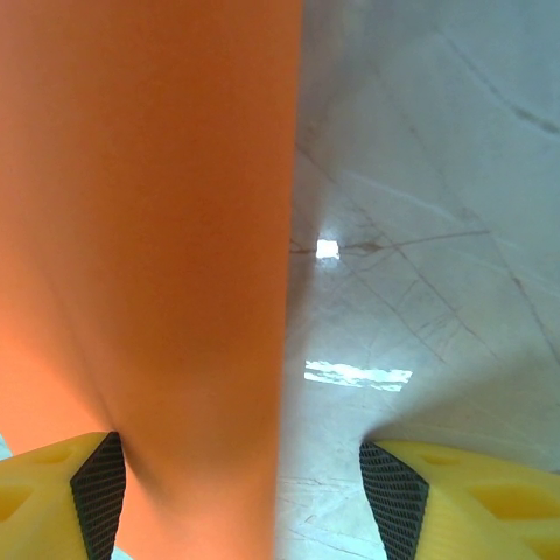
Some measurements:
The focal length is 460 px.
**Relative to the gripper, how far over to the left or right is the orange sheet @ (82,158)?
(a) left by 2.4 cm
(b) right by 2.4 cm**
a

